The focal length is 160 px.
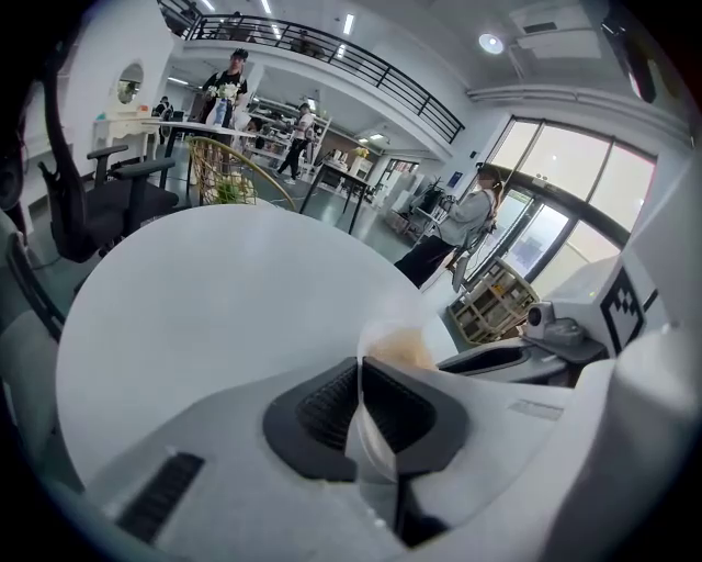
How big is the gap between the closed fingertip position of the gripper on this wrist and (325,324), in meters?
0.079

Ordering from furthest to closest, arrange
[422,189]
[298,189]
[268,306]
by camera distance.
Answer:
[422,189], [298,189], [268,306]

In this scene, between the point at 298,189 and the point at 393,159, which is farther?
the point at 393,159

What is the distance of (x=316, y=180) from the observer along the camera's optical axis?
1.560 meters

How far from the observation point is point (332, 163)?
1972 mm

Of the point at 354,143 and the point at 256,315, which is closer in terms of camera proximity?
the point at 256,315

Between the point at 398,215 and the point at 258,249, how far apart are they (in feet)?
14.197

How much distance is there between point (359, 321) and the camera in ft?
0.675

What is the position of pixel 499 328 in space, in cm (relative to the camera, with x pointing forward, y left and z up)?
(138.0, -150.4, -55.1)

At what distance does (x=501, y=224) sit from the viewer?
2.657 m

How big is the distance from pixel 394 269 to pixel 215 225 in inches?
13.45

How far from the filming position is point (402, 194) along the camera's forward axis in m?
4.196

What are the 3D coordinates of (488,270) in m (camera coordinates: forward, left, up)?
(1.645, -1.551, 0.068)

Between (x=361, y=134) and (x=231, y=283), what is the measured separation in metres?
6.327

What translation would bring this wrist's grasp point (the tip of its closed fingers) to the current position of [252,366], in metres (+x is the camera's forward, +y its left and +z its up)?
(0.001, 0.091, -0.019)

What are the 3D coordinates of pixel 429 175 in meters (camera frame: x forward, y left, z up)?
(4.078, -2.080, 2.894)

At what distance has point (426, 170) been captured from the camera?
4.196 metres

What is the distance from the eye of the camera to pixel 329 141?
4430mm

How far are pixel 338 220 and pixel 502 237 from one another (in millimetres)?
3206

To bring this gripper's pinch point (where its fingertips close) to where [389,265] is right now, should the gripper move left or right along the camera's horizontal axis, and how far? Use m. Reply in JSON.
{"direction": "right", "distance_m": 0.068}

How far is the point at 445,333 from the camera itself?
0.279m

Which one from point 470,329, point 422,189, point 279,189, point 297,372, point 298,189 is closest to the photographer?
point 297,372

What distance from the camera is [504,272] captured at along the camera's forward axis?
1454 mm

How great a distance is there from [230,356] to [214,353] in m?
0.013

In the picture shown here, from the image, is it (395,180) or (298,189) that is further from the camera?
(395,180)

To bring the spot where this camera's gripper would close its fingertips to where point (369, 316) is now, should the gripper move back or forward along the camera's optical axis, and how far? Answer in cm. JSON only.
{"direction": "forward", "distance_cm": 11.0}

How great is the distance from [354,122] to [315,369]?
604.7 centimetres
